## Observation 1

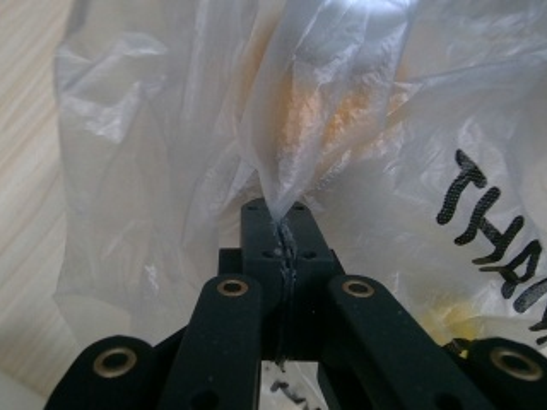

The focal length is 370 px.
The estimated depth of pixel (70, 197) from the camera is twenty-three centimetres.
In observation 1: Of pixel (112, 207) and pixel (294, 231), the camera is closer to pixel (294, 231).
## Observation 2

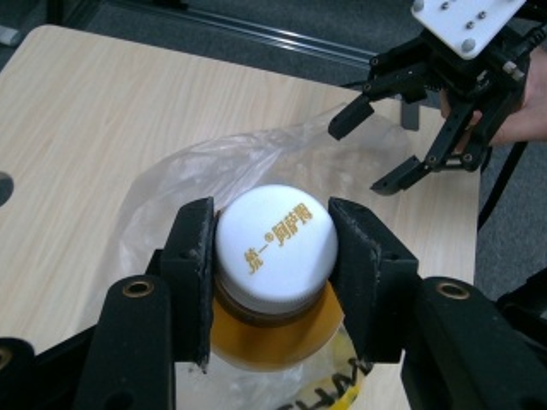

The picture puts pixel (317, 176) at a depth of forty-one centimetres.
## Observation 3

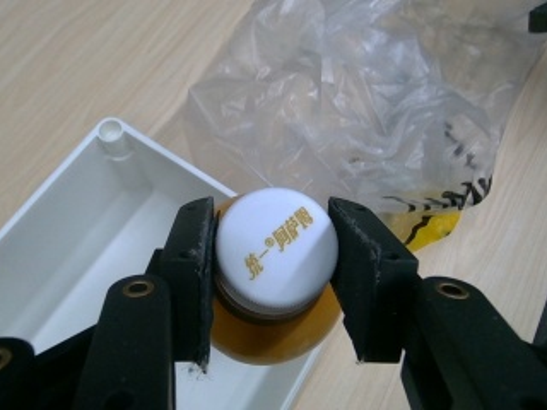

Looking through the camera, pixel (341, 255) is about ten centimetres away.
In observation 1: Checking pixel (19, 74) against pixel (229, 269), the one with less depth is pixel (229, 269).
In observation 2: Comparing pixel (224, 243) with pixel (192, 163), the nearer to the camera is pixel (224, 243).
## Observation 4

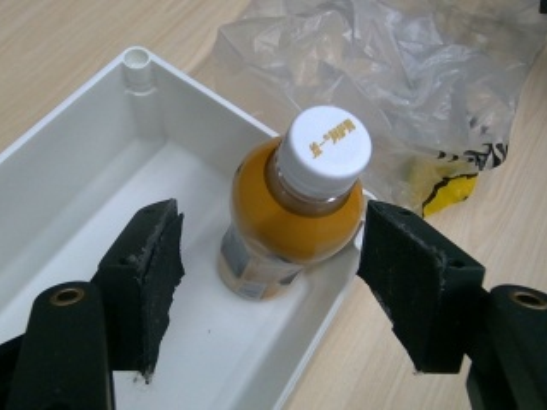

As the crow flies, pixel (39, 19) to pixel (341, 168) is thirty-six centimetres.
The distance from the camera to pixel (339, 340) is twenty-seven centimetres.
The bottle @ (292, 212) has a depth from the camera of fifteen centimetres.
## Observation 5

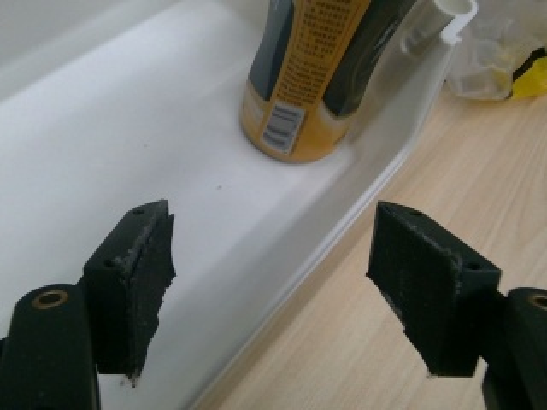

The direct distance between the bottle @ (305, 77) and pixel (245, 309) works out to ten centimetres.
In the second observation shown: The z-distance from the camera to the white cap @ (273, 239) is nine centimetres.
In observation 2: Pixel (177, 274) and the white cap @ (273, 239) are three centimetres apart.
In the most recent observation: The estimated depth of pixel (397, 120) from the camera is nineteen centimetres.
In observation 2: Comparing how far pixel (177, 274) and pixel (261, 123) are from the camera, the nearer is pixel (177, 274).
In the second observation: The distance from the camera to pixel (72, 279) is thirty-five centimetres.
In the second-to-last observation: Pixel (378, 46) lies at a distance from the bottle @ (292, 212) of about nineteen centimetres.
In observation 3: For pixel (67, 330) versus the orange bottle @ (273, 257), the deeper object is pixel (67, 330).
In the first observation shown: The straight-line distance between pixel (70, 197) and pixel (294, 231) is nineteen centimetres.
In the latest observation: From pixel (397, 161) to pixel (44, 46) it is twenty-one centimetres.
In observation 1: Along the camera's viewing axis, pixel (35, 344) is twenty centimetres out.
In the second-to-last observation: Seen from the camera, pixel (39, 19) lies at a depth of thirty-three centimetres.
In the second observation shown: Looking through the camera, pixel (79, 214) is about thirty-eight centimetres away.
